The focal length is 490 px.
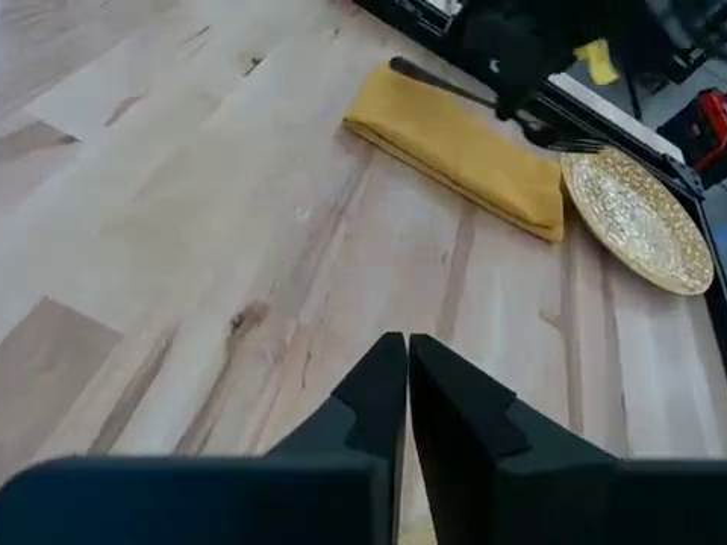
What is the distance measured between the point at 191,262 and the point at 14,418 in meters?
0.118

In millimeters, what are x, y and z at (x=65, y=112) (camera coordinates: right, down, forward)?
(-191, -103, 313)

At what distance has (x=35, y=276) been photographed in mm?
250

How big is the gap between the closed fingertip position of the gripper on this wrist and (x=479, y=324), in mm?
275

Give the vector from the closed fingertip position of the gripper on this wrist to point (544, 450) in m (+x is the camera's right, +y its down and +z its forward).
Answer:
(0.012, 0.003, -0.051)

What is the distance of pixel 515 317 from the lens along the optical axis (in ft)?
1.296

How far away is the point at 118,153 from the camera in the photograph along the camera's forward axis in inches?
12.37

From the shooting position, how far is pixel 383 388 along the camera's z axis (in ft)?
0.248

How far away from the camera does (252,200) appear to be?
1.117ft

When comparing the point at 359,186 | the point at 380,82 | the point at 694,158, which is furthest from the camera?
the point at 694,158

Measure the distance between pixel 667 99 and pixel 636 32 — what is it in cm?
335.0

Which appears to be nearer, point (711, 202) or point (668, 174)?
point (668, 174)

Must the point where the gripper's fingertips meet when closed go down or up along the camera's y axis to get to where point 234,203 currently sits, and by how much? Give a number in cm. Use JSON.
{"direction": "up", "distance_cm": 6.5}

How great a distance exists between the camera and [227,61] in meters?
0.411

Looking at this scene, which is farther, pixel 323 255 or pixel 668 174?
pixel 668 174

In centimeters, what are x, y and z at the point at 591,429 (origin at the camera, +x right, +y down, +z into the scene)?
(16.9, 11.6, 36.4)

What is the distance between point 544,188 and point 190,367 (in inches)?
15.12

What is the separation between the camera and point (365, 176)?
40.8 cm

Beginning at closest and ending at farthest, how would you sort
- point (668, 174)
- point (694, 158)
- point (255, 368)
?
1. point (255, 368)
2. point (668, 174)
3. point (694, 158)

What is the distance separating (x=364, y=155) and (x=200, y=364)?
23.5cm

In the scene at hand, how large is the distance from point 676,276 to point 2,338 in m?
0.581

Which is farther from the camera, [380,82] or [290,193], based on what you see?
[380,82]

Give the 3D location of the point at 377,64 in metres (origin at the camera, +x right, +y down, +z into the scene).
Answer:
(0.015, -0.217, 0.513)

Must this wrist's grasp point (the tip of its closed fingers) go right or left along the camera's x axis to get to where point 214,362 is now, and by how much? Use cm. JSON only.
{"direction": "left", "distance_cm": 9.1}

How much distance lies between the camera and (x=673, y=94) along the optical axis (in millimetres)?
3100

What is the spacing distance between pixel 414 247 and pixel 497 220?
0.365 ft

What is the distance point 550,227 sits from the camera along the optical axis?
0.469m
